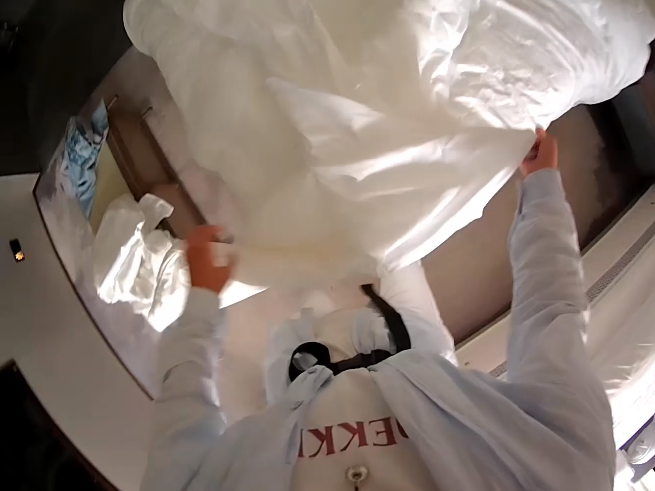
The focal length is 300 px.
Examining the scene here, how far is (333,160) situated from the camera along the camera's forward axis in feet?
1.75

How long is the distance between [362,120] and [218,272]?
35.4cm

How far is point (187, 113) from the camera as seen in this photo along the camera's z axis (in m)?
0.73

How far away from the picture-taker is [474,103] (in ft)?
2.01

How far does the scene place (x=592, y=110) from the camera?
43.23 inches

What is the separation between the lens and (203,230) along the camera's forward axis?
0.54 meters

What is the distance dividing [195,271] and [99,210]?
0.96 metres

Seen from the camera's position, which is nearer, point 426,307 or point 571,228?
point 571,228

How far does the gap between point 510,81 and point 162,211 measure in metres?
1.23

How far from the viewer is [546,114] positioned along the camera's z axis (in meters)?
0.62

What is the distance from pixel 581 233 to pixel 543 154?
1.19m

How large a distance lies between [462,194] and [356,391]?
1.175 ft

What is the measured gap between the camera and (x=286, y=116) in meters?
0.54

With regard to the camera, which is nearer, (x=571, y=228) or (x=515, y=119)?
(x=571, y=228)

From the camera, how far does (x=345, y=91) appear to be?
50.4 cm

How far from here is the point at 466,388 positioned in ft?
0.76

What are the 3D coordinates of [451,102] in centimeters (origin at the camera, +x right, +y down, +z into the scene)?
(28.7, -34.2, 61.5)

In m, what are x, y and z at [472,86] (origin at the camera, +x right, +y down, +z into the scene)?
(0.348, -0.393, 0.606)

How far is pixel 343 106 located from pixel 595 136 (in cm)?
159.6

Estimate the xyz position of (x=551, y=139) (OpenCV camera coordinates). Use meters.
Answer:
(0.370, -0.182, 0.383)
